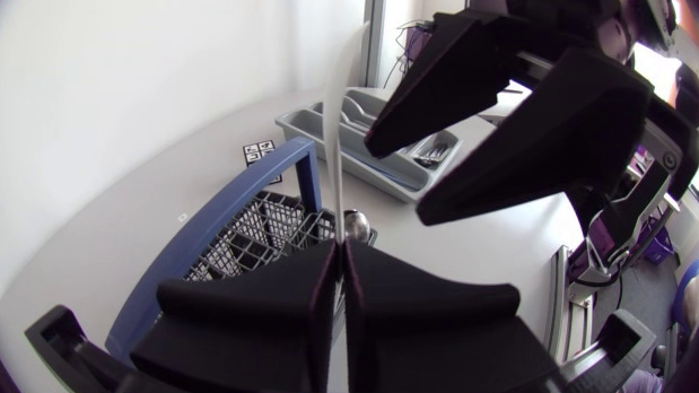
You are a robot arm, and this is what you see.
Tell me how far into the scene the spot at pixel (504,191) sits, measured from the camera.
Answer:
The spot at pixel (504,191) sits about 2.6 inches away.
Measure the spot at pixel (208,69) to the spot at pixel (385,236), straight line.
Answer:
Approximately 24.6 inches.
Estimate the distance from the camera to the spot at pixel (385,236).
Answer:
Approximately 15.6 inches.
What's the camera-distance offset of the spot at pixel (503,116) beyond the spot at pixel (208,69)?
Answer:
10.4 inches more distance.
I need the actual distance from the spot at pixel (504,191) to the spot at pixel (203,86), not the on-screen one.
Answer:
It comes to 29.3 inches.
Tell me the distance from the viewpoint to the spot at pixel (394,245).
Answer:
Roughly 15.1 inches.
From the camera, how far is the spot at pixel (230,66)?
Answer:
The camera is 24.4 inches from the spot at pixel (230,66).
